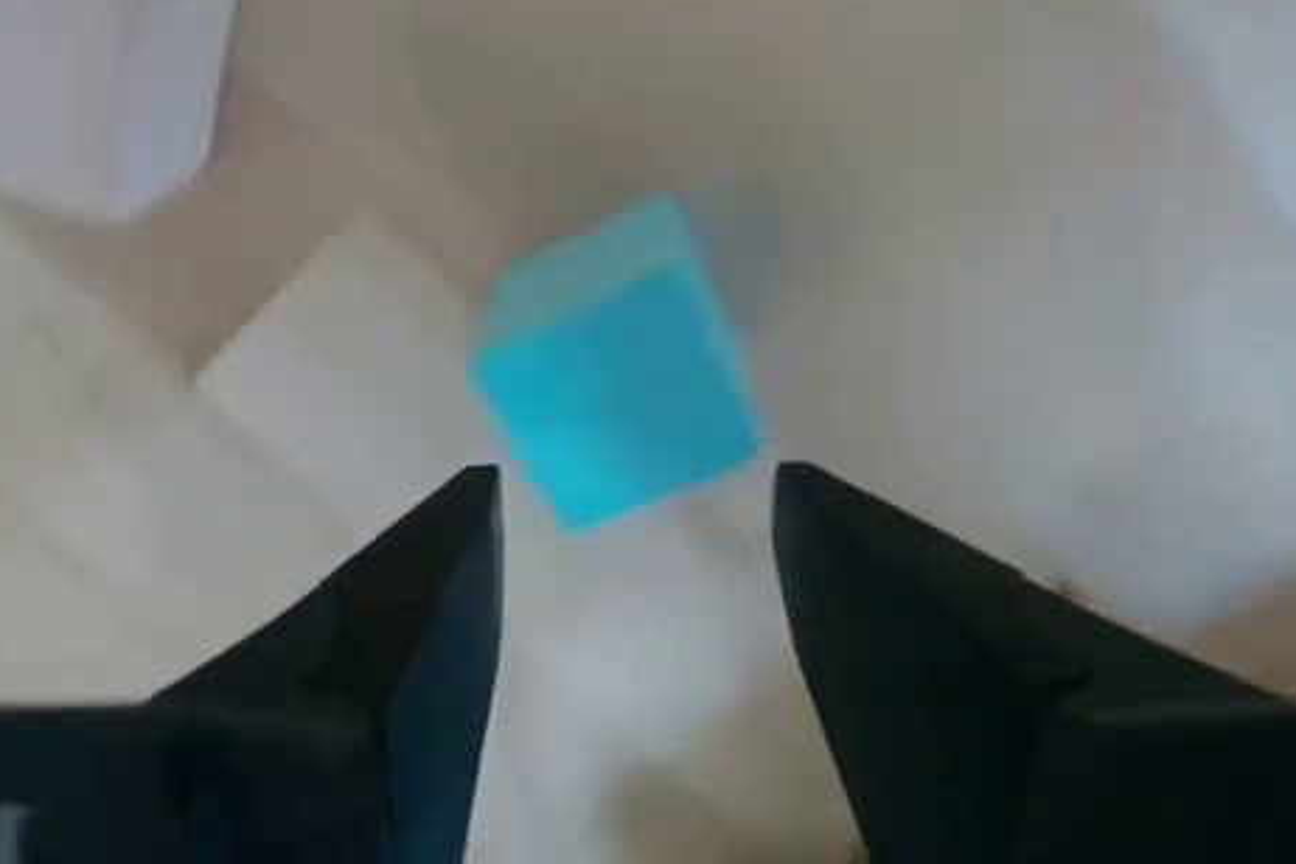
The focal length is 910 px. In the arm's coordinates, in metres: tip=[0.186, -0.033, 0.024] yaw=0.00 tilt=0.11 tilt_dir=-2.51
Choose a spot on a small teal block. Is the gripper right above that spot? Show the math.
Small teal block: pixel (621, 402)
Going straight down, the gripper lands at: (642, 501)
Gap right in the image ~ -0.003 m
Gap up in the image ~ 0.012 m
Image right, in the arm's axes = (cos(yaw), sin(yaw)) = (cos(0.00), sin(0.00)) = (1.000, 0.000)
Image up, in the arm's axes = (-sin(yaw), cos(yaw)) = (0.000, 1.000)
Move = gap right * image right + gap up * image up = -0.003 * (1.000, 0.000) + 0.012 * (0.000, 1.000) = (-0.003, 0.012) m
Goal = tip + move = (0.186, -0.033) + (-0.003, 0.012) = (0.183, -0.021) m
Length of the move = sqrt((-0.003)**2 + 0.012**2) = 0.012 m
Lined up (within 0.02 m)? 0.012 < 0.02, so yes
